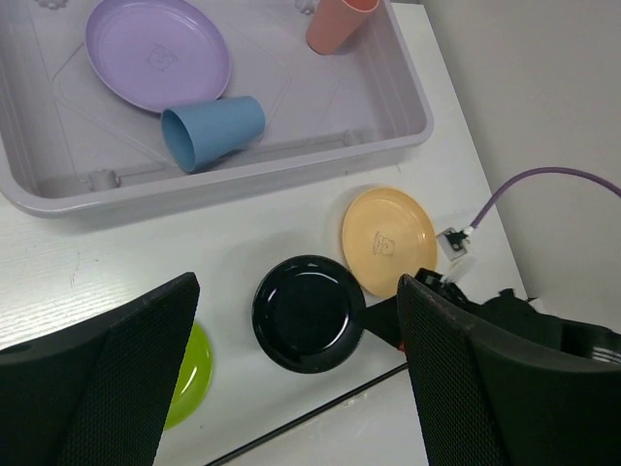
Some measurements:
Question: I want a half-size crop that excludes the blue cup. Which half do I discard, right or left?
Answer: Left.

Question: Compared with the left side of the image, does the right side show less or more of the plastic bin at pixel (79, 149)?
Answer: Less.

